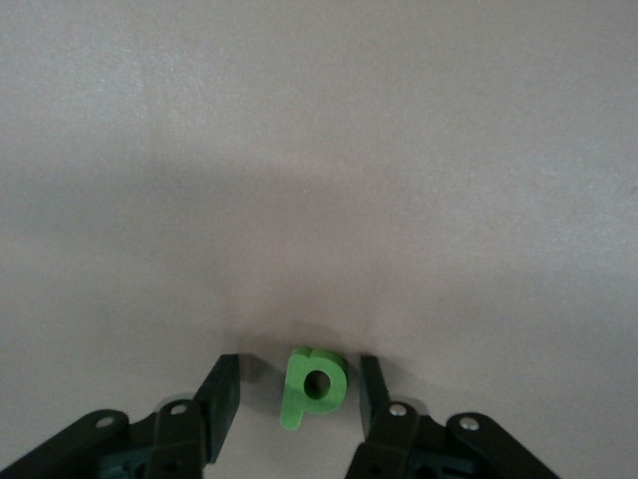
Of the pair pixel (377,398) and pixel (66,257), the one farther out is pixel (66,257).
Pixel (283,185) sits 15 cm from the camera.
In camera coordinates, pixel (101,63) has a depth of 15 cm.
In the real scene, pixel (101,63) and pixel (66,257) are separated by 8 cm, point to point.
The vector from pixel (283,185) to pixel (346,430) has a length of 10 cm.
The range from the camera to pixel (534,284) is 14 cm.
